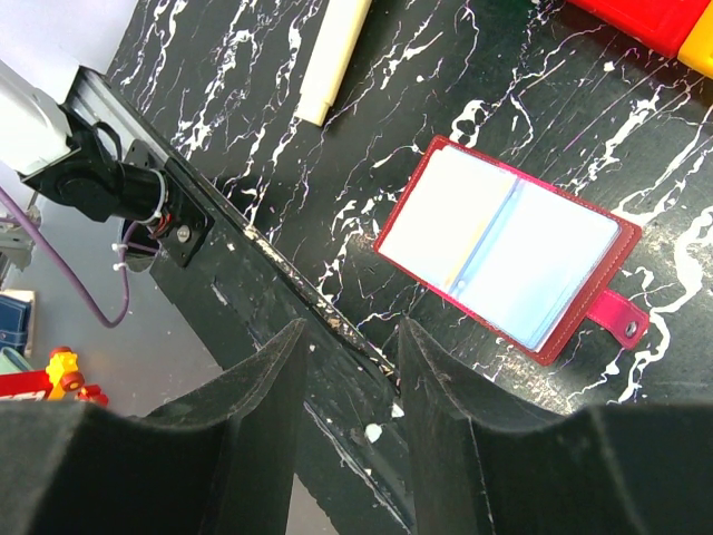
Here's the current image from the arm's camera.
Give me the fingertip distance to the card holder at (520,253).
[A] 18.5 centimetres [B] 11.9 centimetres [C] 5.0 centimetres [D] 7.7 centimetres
[A] 18.5 centimetres
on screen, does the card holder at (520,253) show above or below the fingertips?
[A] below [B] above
[B] above
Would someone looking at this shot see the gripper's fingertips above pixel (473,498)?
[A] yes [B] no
[A] yes
